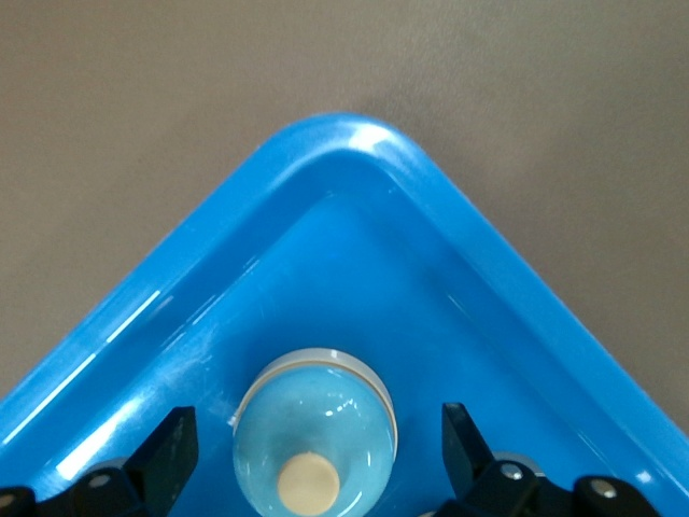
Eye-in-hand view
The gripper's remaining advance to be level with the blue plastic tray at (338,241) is 1.1 centimeters.
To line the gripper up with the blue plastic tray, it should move 0.8 centimeters to the right and 6.6 centimeters up.
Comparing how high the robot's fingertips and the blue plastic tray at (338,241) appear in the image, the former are lower.
